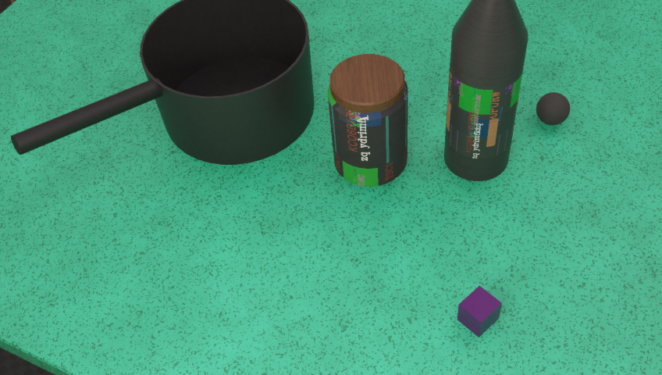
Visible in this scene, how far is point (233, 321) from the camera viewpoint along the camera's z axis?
81.9 centimetres

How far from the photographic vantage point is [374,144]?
2.813 ft

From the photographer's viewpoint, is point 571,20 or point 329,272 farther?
point 571,20

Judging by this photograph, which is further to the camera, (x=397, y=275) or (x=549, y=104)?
(x=549, y=104)

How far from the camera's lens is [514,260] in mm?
843

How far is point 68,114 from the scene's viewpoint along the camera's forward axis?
838 millimetres

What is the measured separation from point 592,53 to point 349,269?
46.0 centimetres

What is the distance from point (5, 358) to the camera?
1.777 meters

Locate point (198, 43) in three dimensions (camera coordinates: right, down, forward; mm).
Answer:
(-174, -189, 1037)

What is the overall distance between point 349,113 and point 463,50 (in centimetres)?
13.6

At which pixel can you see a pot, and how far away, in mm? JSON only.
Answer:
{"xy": [213, 66], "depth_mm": 1067}

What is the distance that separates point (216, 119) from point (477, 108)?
29.1 cm

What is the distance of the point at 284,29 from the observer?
1.009 metres

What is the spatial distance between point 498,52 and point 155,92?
1.252 feet

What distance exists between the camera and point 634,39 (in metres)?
1.051

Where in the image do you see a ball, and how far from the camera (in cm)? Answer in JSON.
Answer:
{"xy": [553, 108], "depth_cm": 93.4}

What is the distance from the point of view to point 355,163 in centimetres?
88.7

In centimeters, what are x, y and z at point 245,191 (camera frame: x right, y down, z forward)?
(-10.1, 0.5, 92.9)

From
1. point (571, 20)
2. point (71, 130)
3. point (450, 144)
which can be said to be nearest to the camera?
point (71, 130)
